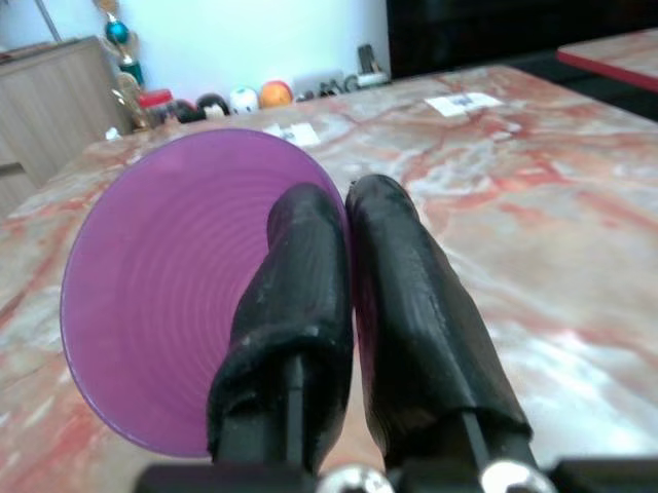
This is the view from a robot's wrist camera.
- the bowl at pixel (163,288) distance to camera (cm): 11.3
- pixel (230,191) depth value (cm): 11.5
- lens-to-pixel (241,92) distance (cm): 131.4
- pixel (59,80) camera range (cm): 101.1
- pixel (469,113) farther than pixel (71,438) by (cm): 38.1
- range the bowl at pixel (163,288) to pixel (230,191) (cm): 3.2
